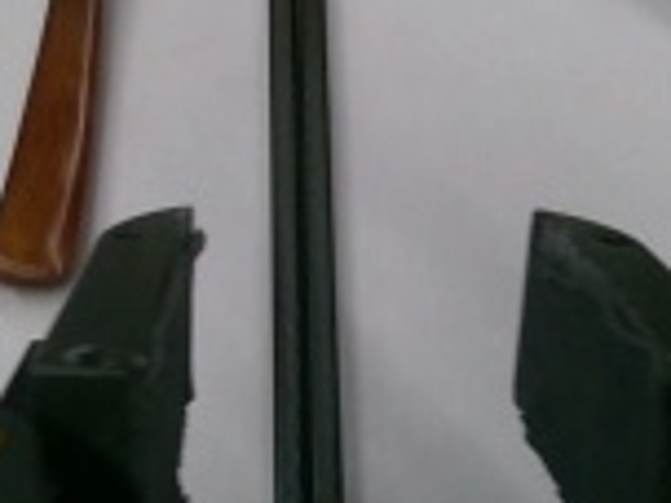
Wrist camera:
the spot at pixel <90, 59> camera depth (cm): 18.3
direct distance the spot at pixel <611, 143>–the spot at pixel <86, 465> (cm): 13.2
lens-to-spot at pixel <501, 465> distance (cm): 14.9
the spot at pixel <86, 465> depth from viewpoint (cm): 7.1
